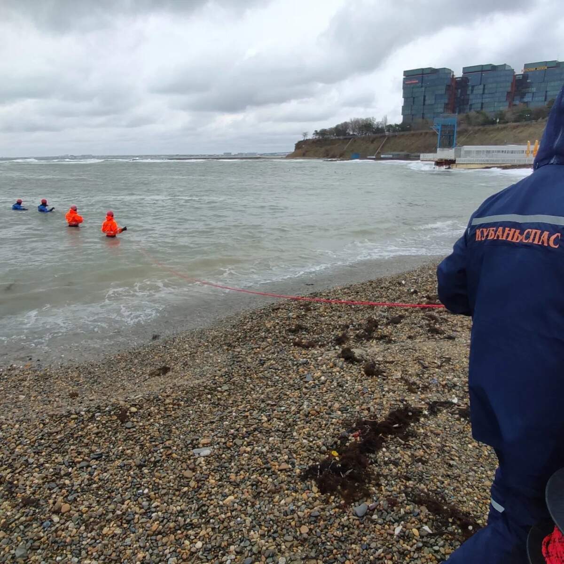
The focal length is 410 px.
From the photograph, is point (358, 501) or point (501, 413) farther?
point (358, 501)

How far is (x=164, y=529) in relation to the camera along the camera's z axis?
3.01m

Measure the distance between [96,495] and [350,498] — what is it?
206 centimetres

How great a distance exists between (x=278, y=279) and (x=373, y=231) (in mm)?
8135

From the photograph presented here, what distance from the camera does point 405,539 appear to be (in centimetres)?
285

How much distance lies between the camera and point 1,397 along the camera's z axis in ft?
18.0

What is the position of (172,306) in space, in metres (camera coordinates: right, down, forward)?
(-2.46, 0.56, 9.33)

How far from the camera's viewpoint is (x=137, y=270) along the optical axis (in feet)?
40.4

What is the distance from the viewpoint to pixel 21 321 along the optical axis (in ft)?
28.2

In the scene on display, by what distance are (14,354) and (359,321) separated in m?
6.00

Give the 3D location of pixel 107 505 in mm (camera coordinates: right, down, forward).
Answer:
(-1380, 1767, 3277)

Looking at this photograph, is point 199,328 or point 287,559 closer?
point 287,559

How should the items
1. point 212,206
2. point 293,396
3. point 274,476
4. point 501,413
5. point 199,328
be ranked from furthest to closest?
point 212,206
point 199,328
point 293,396
point 274,476
point 501,413

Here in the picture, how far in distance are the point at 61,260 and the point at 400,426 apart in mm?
12800

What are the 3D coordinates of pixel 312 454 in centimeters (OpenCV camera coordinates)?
(27, 154, 369)

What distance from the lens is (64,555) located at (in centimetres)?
289

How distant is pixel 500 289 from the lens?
1.64 m

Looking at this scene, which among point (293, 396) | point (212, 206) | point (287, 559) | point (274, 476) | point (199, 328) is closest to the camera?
point (287, 559)

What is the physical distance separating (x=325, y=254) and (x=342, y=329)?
7.39 meters

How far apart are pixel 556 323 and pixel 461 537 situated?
213cm

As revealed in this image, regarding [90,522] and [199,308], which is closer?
[90,522]

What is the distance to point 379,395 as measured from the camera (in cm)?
461

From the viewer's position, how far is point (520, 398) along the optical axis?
157 cm
